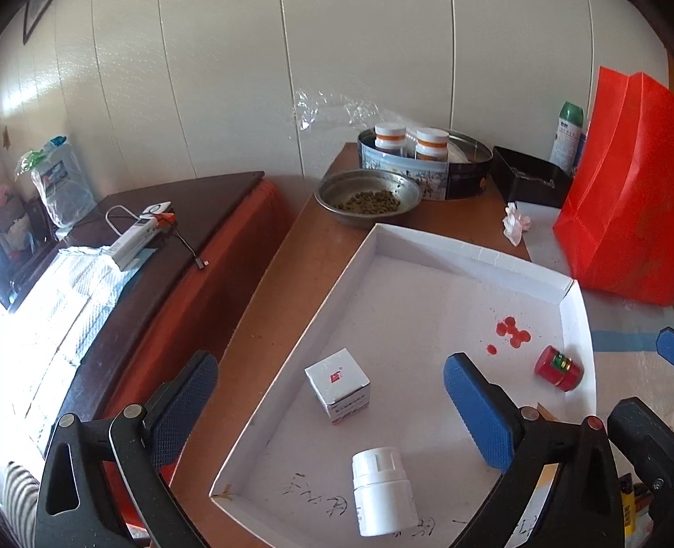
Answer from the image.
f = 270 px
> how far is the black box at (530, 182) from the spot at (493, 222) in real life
11.3 cm.
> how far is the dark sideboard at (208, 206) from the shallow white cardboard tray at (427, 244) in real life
54.1 cm.
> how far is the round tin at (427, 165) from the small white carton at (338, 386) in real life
34.4 cm.
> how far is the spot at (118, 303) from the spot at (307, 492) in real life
46.3 cm.
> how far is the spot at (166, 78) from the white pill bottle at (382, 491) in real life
100.7 cm.
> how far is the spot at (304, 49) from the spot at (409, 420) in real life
72.4 cm.
